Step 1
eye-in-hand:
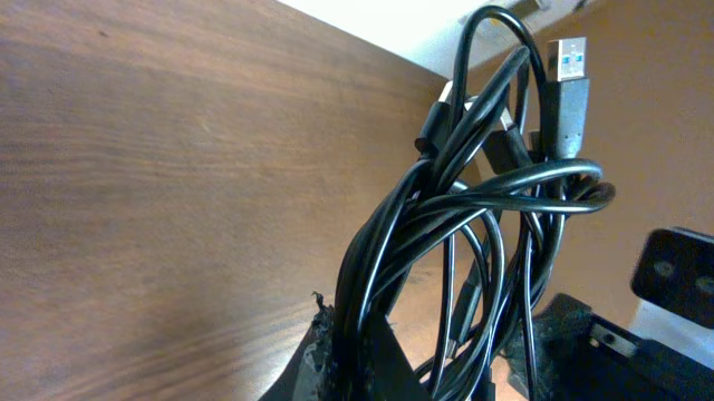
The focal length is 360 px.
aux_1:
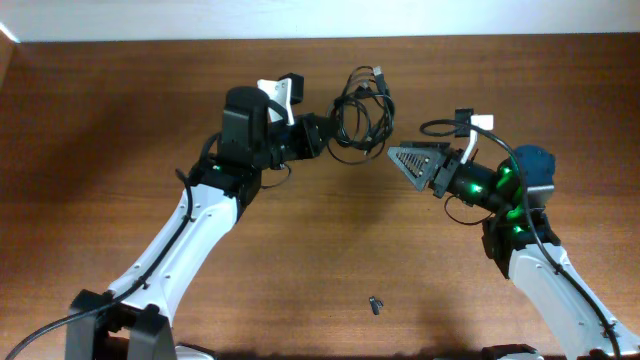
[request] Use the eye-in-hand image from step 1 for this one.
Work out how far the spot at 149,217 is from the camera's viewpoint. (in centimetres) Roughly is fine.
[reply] 28
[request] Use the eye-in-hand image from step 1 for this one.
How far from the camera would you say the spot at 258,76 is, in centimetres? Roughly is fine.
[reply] 42
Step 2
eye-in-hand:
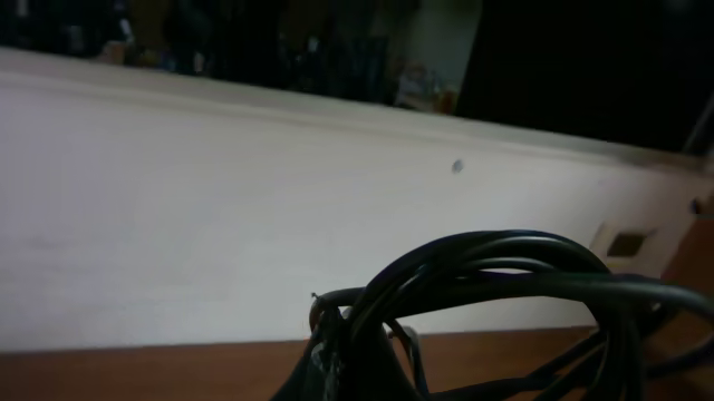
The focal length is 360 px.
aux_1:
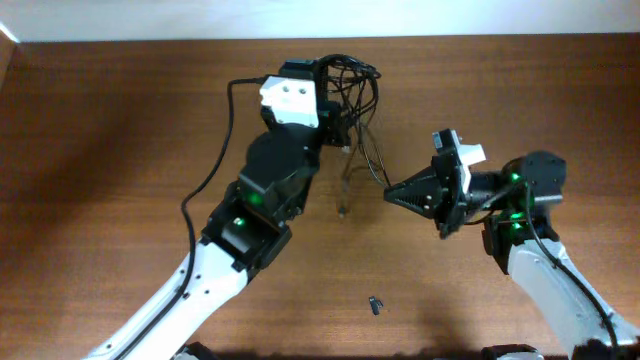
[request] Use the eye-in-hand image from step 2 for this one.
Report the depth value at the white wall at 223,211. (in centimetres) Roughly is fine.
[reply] 47
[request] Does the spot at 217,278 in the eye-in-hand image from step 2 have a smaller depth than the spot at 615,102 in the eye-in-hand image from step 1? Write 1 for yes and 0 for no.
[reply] 1
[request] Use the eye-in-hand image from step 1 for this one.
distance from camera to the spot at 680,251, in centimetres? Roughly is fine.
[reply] 19
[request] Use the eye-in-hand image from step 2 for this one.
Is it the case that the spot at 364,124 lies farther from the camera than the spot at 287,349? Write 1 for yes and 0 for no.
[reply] 0
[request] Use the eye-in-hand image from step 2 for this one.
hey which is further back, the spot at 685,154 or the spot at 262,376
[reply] spot at 685,154
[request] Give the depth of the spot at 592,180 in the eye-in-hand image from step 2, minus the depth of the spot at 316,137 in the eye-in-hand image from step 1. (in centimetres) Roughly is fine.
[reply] 15
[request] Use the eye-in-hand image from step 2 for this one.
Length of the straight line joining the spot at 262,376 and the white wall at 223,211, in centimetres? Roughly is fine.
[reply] 25
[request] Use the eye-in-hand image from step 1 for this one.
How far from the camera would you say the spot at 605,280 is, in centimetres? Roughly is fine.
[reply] 77
